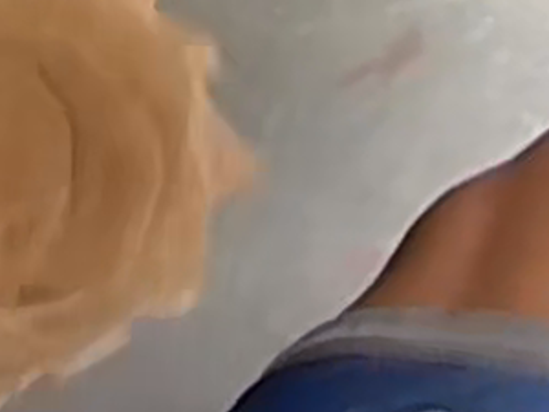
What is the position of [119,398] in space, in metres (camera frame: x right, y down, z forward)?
(-0.102, 0.128, 0.871)

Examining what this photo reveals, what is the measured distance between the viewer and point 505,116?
948 mm

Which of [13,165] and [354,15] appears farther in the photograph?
[354,15]

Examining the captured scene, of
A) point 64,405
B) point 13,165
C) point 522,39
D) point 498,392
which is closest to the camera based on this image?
point 13,165

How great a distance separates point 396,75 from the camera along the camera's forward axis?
0.934m

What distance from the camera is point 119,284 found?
43.0 centimetres

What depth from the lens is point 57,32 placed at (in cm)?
41.1

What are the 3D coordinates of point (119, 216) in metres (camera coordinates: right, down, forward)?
(-0.050, 0.004, 0.422)

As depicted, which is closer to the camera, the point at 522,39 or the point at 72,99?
the point at 72,99

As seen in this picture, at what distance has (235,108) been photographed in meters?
0.897

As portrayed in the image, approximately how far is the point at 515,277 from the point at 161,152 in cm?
28.2

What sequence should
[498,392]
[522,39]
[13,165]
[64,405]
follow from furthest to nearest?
[522,39], [64,405], [498,392], [13,165]

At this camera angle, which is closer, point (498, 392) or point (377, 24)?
point (498, 392)

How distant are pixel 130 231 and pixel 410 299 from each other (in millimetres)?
270

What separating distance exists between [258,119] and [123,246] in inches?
18.96

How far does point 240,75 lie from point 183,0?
64mm

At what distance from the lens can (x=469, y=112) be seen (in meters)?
0.944

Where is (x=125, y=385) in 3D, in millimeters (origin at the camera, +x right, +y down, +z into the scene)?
(-99, 119, 873)

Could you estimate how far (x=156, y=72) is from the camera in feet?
1.365

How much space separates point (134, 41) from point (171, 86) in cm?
1.9

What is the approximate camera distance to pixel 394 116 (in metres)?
0.934

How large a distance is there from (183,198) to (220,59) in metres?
0.468

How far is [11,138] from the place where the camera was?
409 mm
